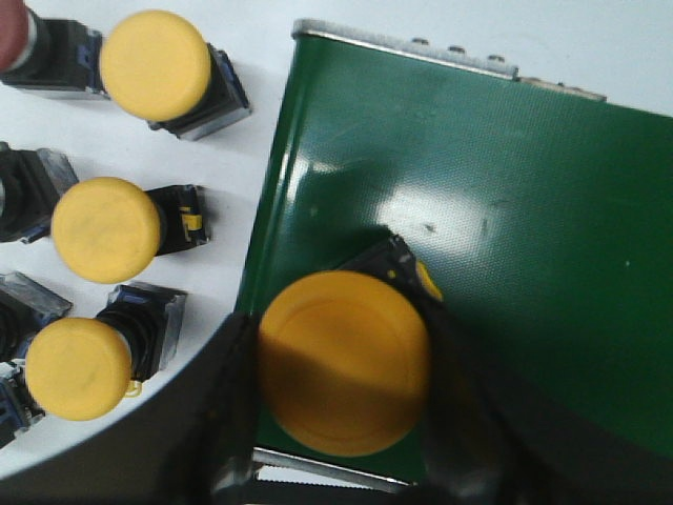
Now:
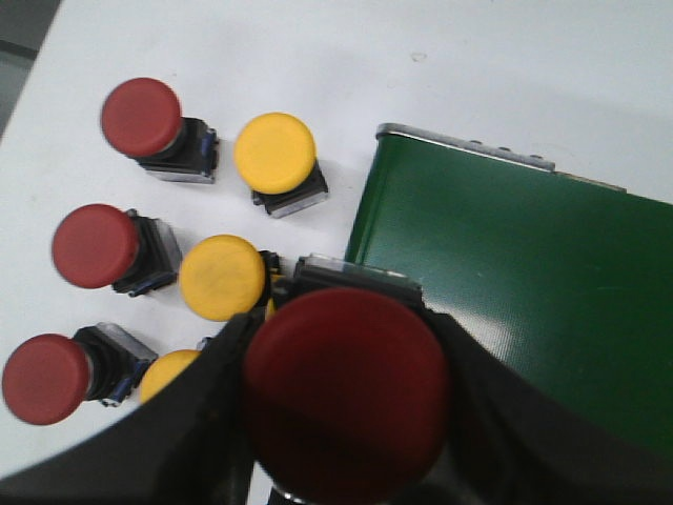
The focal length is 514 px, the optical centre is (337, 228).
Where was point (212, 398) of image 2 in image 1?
on the gripper
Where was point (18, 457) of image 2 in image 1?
out of view
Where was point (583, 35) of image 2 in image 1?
out of view
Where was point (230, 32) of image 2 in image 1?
out of view
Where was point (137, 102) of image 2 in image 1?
out of view
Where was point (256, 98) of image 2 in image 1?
out of view
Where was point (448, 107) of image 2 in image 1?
out of view
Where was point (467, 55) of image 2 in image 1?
out of view
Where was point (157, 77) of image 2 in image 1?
out of view
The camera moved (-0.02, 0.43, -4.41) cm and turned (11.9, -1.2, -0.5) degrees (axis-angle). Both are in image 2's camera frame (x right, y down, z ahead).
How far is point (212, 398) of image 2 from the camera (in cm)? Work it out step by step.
Same point in image 1: it moves with the camera, so can't triangulate
Depth by eye ~ 8.1 cm
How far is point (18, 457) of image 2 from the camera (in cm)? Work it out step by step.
Same point in image 1: out of view, so can't triangulate
Depth by eye ~ 29.2 cm
